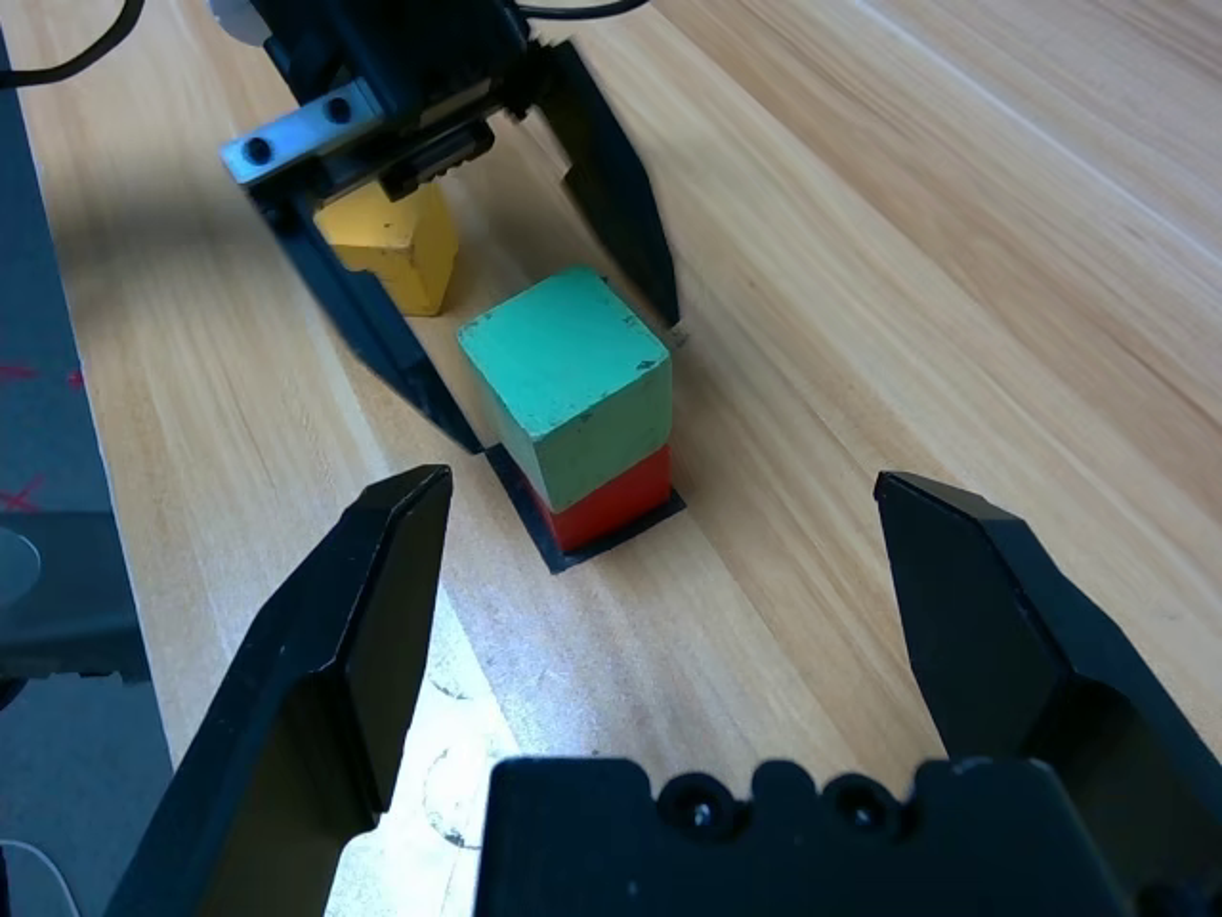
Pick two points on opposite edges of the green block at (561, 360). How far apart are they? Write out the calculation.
True span ≈ 5.5 cm
Endpoints: (520, 295), (629, 466)
Span in the image = √((629 − 520)² + (466 − 295)²) = 203 px
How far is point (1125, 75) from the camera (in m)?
0.332
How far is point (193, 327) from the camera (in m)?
0.301
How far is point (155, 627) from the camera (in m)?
0.238
